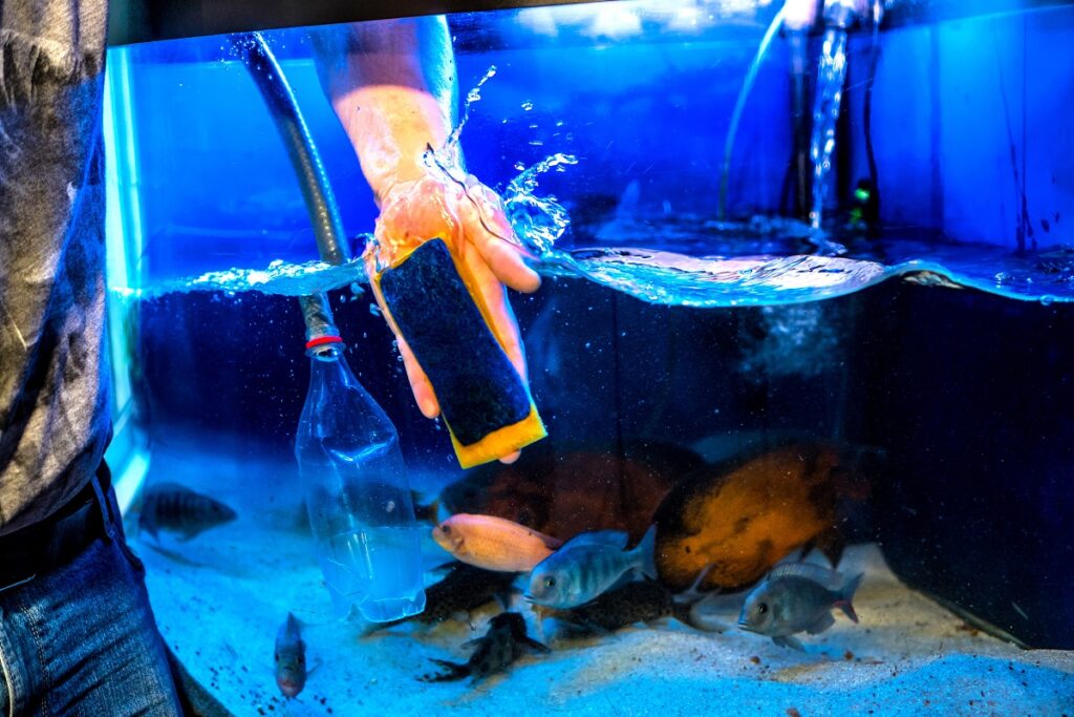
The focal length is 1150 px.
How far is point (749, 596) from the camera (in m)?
0.868
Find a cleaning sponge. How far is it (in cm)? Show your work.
Pixel: (458, 355)
Edges: (405, 254), (510, 451)
Size in pixels = √((510 − 405)² + (451 − 254)²) = 223 px
Actual size ≈ 15.7 cm
Distance from the camera = focal length × actual size / size in pixels = 1150 × 15.7 / 223 = 81.0 cm
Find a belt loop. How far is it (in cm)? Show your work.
Pixel: (104, 509)
Edges: (93, 477), (113, 540)
Size in pixels = √((113 − 93)² + (540 − 477)²) = 66 px
Actual size ≈ 4.9 cm
Distance from the camera = focal length × actual size / size in pixels = 1150 × 4.9 / 66 = 85.4 cm
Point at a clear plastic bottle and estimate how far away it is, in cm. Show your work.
Pixel: (357, 493)
Edges: (322, 339), (387, 620)
Size in pixels = √((387 − 322)² + (620 − 339)²) = 288 px
Actual size ≈ 21.9 cm
Distance from the camera = focal length × actual size / size in pixels = 1150 × 21.9 / 288 = 87.4 cm
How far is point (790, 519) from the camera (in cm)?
88.6
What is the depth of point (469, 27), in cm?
78.2
